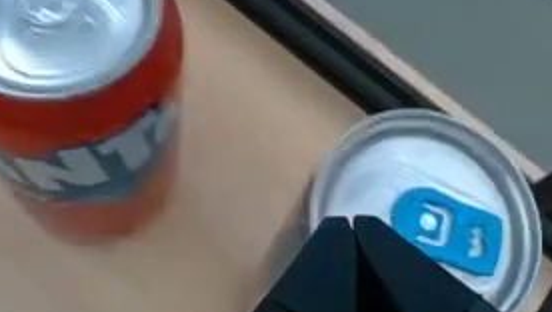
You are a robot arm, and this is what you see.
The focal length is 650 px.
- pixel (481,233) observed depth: 13.8 cm
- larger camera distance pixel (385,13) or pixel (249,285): pixel (385,13)
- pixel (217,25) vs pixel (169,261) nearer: pixel (169,261)
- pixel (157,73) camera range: 16.4 cm
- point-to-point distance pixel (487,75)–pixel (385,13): 26.4 cm
